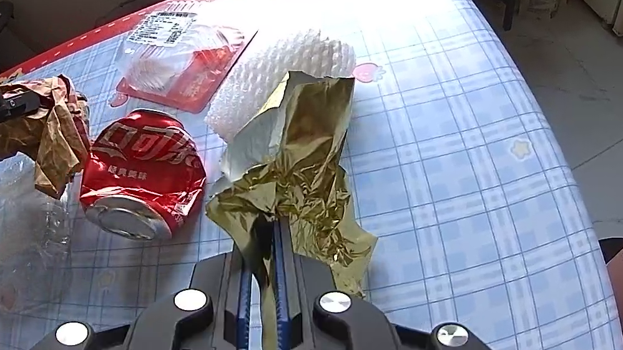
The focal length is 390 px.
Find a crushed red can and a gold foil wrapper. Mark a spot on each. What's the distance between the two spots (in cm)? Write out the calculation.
Crushed red can: at (143, 175), depth ≈ 29.0 cm
Gold foil wrapper: at (299, 163), depth ≈ 12.7 cm
Difference across the image ≈ 10.7 cm
Depth difference = 29.0 − 12.7 = 16.3 cm
Straight-line distance = √(difference across the image² + depth difference²) = √(10.7² + 16.3²) = 19.5 cm
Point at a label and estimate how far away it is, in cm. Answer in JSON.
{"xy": [162, 28], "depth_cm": 38.8}
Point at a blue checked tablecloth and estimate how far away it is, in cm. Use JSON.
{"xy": [449, 112], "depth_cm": 27.3}
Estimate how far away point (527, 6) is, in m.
1.16
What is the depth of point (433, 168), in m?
0.25
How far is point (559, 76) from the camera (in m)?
1.01
